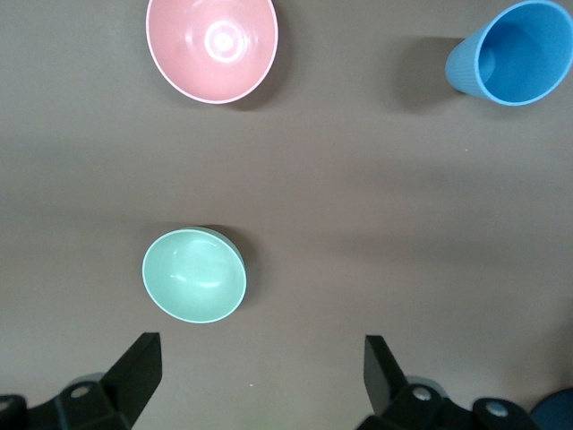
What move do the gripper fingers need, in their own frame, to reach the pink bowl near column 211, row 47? left by 7.5 centimetres, up by 22.5 centimetres and forward by 25.8 centimetres
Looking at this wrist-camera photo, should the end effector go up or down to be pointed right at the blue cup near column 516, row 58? up
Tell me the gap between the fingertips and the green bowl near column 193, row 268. 35.0 centimetres
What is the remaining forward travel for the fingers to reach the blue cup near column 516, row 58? 21.4 centimetres
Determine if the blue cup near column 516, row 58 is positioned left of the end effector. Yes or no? no
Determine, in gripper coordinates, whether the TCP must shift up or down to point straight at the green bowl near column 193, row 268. down
